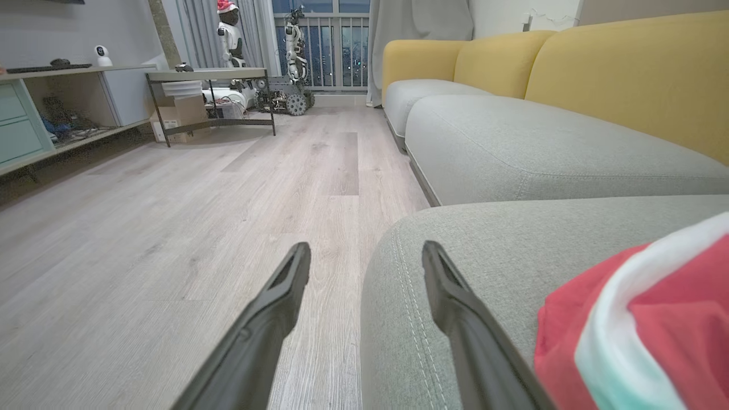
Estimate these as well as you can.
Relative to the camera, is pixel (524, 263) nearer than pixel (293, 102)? Yep.
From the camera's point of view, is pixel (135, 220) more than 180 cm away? Nope.
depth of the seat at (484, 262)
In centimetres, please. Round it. About 25 cm.
